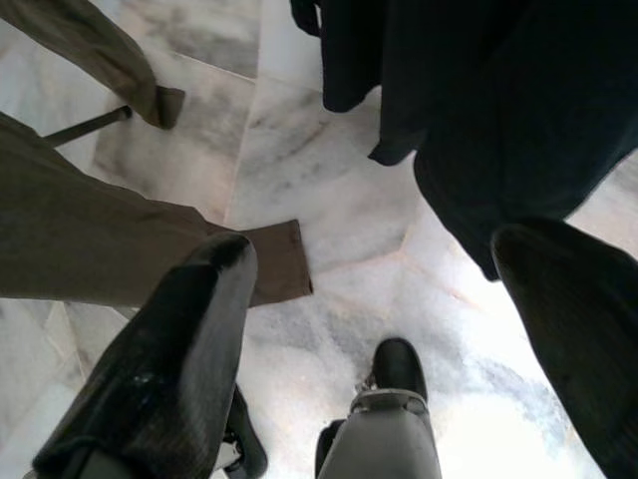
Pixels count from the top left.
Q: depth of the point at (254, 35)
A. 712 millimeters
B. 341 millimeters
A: A. 712 millimeters
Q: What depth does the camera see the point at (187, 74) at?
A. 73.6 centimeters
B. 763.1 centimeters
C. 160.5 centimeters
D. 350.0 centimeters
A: A. 73.6 centimeters
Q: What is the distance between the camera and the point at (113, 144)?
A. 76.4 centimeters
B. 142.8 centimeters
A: A. 76.4 centimeters
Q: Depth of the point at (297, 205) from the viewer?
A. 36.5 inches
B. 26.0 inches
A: B. 26.0 inches
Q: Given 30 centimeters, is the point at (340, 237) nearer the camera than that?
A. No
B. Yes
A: A. No
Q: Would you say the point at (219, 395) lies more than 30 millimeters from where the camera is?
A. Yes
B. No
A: A. Yes
